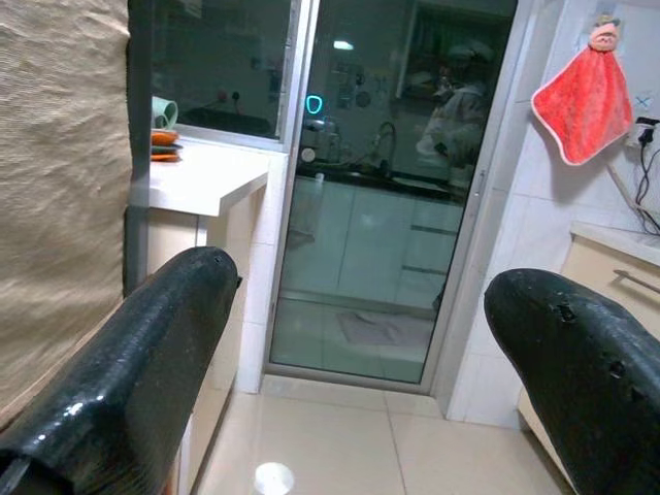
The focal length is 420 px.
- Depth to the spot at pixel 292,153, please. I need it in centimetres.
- 119.6 cm
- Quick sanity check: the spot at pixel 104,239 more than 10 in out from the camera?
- yes
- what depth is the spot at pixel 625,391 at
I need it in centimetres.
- 6.1 cm
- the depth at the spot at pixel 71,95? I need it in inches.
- 13.8 in
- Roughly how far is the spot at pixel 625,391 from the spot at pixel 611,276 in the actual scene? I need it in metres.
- 1.183 m
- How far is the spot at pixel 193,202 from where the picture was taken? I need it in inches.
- 27.7 in
